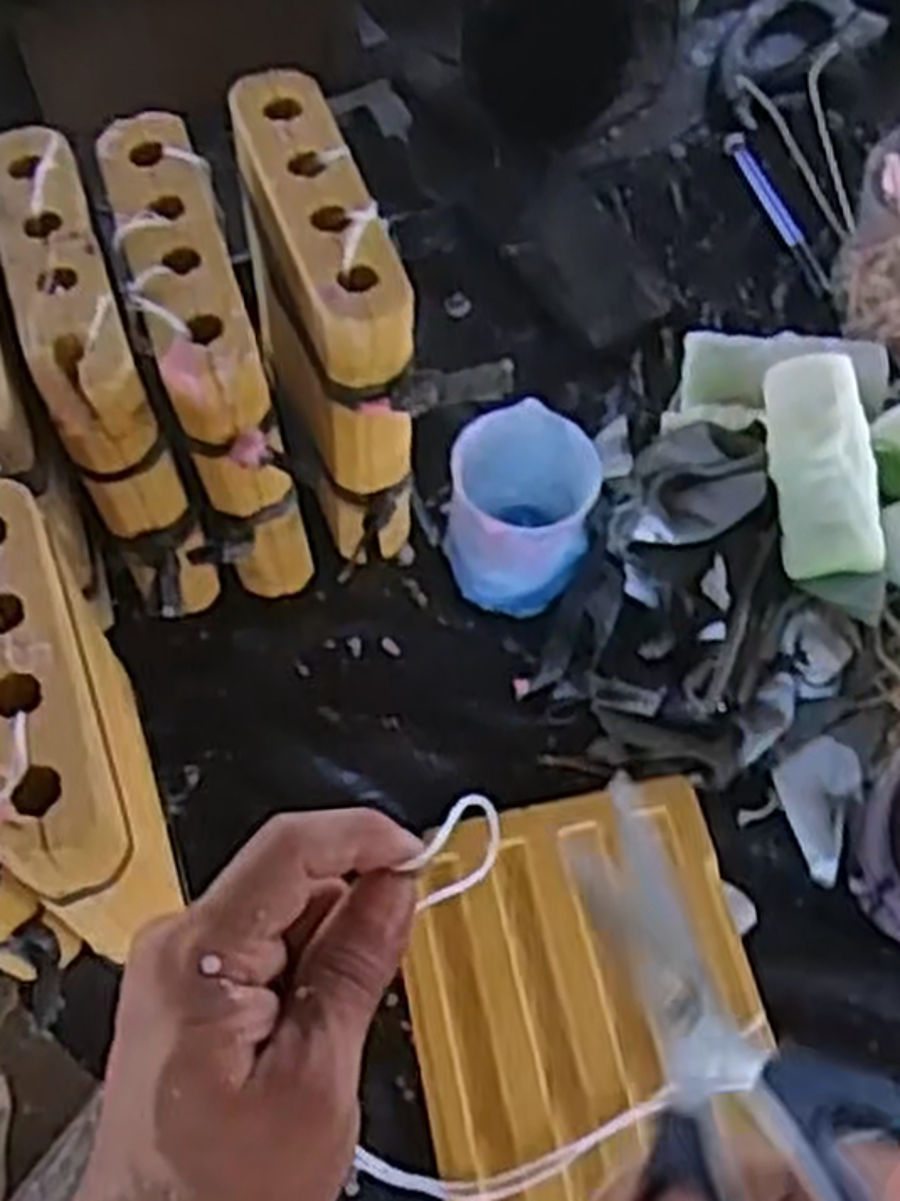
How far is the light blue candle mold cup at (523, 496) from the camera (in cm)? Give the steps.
Edges: (523, 399), (523, 619)
Physical size ≈ 11.8 cm
Apparent size = 619 - 399 = 220 px
Focal length ≈ 1340 px
Depth = focal length · physical size / apparent size = 1340 · 11.8 / 220 = 71.9 cm
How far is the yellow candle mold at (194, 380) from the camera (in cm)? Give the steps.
Edges: (133, 116), (271, 598)
Physical size ≈ 26.0 cm
Apparent size = √((271 - 133)² + (598 - 116)²) = 501 px
Depth = focal length · physical size / apparent size = 1340 · 26.0 / 501 = 69.5 cm
